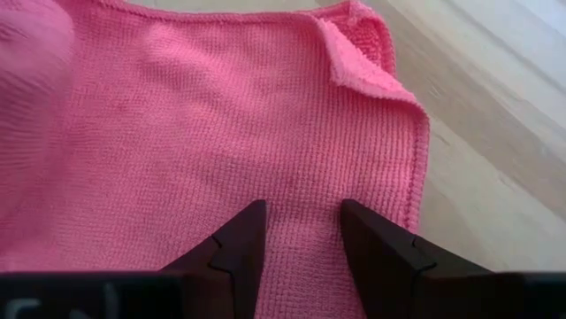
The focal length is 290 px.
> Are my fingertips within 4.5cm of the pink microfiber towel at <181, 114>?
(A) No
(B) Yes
A
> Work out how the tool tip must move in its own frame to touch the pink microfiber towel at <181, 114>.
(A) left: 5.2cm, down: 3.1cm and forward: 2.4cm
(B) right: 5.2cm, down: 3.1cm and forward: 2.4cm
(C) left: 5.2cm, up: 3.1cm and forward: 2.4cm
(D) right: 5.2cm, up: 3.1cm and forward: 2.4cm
C
